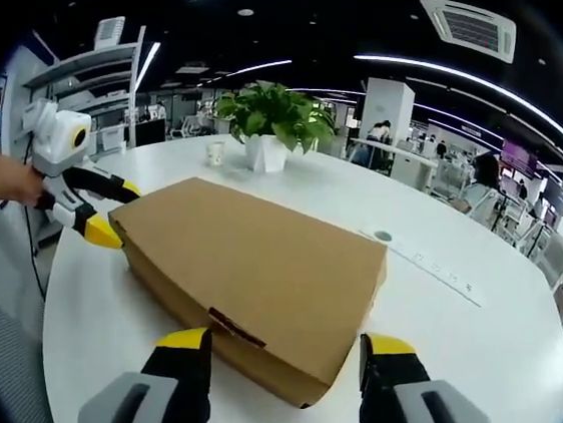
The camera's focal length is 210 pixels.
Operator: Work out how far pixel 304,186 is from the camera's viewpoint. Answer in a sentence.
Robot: It's roughly 0.601 metres from the lens.
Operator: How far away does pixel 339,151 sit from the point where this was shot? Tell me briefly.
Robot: Approximately 4.988 metres.
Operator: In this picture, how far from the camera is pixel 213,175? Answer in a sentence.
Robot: The camera is 0.628 metres from pixel 213,175.
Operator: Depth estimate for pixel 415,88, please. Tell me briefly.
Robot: Depth: 4.023 metres.
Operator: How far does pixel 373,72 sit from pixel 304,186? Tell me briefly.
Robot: Estimated: 5.293 metres.
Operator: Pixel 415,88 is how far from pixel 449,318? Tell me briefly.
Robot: Around 6.061 metres, point to point.
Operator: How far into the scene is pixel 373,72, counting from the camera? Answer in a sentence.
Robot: The depth is 4.032 metres.
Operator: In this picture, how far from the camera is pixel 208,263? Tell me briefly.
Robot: Estimated at 0.141 metres.
